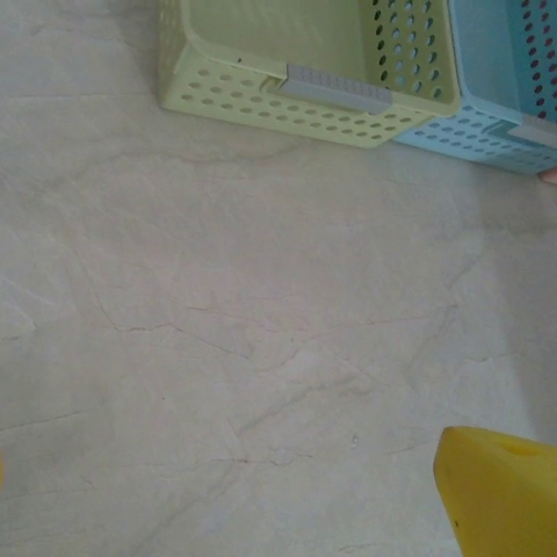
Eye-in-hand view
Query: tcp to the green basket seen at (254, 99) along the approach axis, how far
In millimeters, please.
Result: 260 mm
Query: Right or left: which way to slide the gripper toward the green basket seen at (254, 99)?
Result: right
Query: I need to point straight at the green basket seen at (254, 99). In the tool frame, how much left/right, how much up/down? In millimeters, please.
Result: right by 28 mm; up by 48 mm
